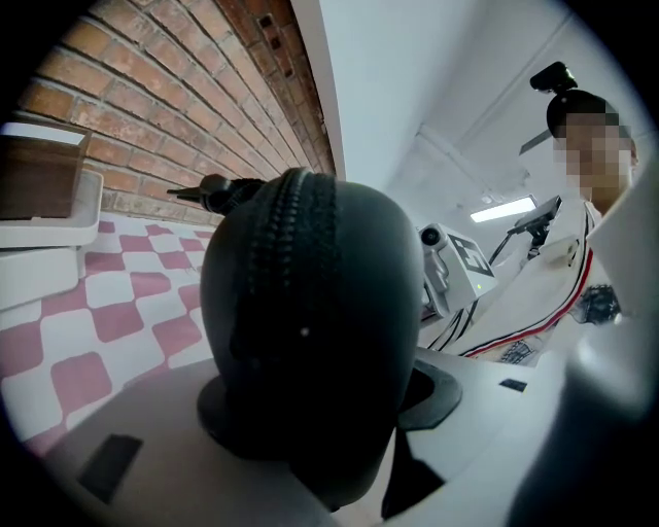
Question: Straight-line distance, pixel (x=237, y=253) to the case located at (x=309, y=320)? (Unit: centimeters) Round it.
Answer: 5

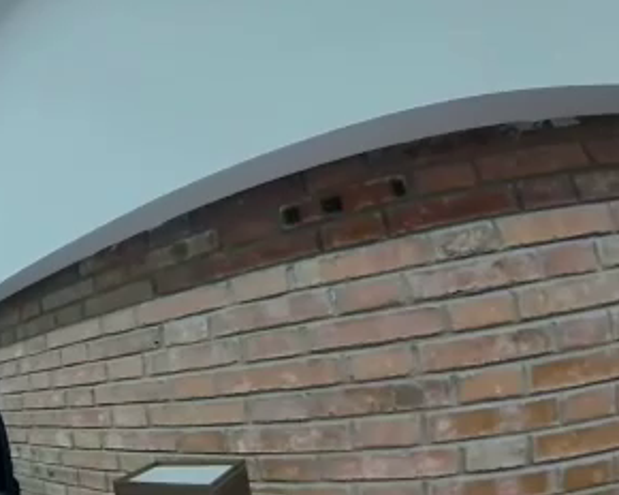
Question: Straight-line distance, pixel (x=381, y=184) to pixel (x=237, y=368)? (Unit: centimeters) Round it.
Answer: 43

